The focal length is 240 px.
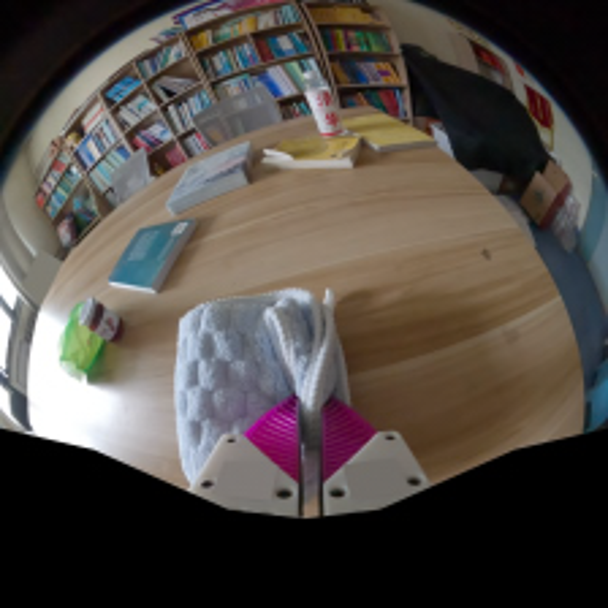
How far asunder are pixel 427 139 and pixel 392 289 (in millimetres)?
447

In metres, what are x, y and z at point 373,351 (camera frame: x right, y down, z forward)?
(0.071, 0.049, 0.234)

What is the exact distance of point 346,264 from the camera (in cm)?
29.7

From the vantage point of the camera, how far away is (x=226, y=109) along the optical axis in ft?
3.038

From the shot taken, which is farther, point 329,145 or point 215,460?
point 329,145

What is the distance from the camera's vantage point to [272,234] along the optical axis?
35.9cm

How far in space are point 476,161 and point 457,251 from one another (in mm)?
1450

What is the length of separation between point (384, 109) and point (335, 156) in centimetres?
162.3

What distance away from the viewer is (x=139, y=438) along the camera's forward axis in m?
0.236

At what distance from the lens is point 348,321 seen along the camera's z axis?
0.843ft

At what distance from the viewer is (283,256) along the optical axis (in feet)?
1.082

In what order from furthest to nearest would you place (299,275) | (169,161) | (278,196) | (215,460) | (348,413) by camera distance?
(169,161) → (278,196) → (299,275) → (348,413) → (215,460)

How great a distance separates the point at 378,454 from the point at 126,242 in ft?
2.497

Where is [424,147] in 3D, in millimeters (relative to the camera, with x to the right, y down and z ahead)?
(285, -368, 414)

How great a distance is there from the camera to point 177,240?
400mm

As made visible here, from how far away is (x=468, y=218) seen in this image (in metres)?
0.286

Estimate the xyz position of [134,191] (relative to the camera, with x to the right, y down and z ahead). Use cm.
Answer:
(-148.3, -97.8, 147.9)

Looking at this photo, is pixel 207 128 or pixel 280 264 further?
pixel 207 128

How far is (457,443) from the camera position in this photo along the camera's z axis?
0.160 meters

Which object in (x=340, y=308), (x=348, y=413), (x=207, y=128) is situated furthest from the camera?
(x=207, y=128)

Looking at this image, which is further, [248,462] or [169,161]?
[169,161]

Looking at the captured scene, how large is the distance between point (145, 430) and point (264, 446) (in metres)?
0.285

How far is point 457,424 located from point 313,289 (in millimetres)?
227
